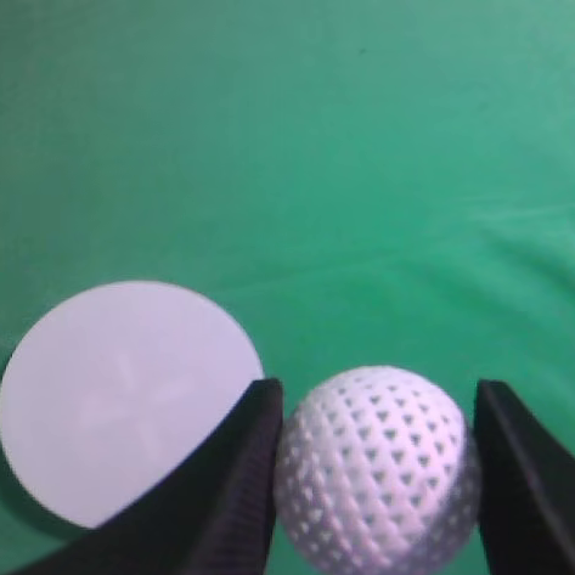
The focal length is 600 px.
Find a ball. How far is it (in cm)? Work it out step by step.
Location: (378, 462)
Edge pixels: (275, 474), (480, 474)
Apparent size = 480 - 275 = 205 px
True size: about 3.5 cm
Depth = focal length * true size / apparent size = 600 * 3.5 / 205 = 10.2 cm
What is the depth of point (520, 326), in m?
0.308
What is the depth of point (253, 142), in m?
0.314
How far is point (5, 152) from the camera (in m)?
0.308
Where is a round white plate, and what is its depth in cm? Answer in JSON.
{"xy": [133, 370], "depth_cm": 29.2}
